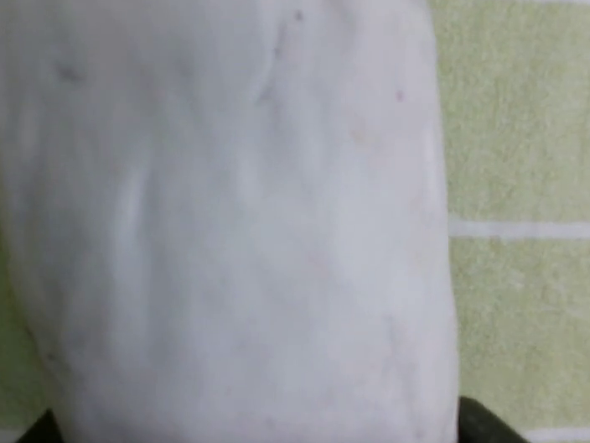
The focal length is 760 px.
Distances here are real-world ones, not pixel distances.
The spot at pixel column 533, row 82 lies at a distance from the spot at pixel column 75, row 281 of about 11.7 cm.
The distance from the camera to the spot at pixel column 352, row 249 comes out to 8.2 cm.
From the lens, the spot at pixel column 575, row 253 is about 17.3 cm away.
